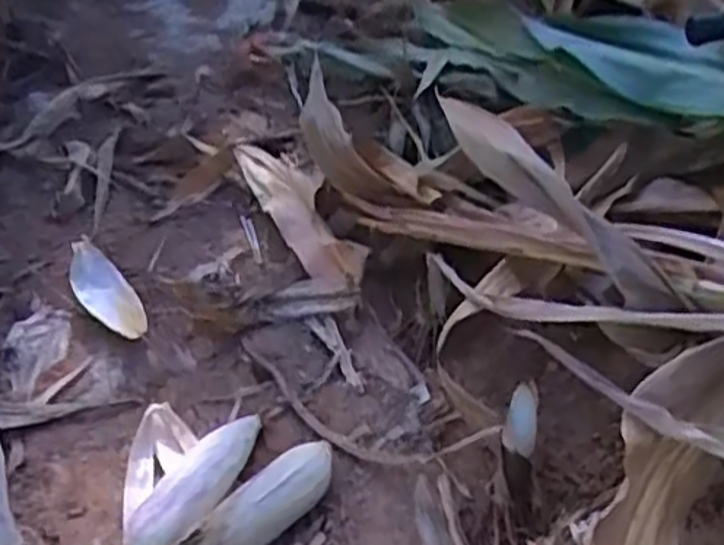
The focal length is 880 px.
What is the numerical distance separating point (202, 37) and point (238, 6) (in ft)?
1.233

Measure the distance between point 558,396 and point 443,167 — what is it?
0.309 m

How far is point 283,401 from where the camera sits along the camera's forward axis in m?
0.991

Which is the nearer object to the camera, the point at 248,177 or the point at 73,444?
the point at 73,444

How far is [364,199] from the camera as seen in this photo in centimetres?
115.8

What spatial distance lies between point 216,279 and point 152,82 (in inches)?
20.48

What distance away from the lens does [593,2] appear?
134.5 cm

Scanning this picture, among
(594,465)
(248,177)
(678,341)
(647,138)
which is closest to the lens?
(678,341)

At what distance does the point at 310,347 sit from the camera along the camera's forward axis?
1.057m

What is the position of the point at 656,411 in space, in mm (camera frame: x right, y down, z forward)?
(242, 114, 727)

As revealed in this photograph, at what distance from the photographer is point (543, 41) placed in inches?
41.66

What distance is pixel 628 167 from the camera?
100.2 cm

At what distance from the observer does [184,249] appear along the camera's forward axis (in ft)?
3.999

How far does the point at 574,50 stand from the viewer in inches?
41.20

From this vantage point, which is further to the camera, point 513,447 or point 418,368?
point 418,368

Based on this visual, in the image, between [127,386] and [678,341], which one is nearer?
[678,341]

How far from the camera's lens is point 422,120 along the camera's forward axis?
130.1 centimetres

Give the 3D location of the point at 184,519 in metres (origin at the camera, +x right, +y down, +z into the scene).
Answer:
(-0.167, 0.232, 0.815)

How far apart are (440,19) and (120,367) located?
2.561 feet

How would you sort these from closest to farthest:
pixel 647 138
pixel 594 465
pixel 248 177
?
pixel 594 465
pixel 647 138
pixel 248 177

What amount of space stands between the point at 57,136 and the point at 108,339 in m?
0.481

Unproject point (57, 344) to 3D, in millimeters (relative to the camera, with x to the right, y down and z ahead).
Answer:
(-365, 86, 1041)

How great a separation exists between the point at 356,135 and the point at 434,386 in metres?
0.520
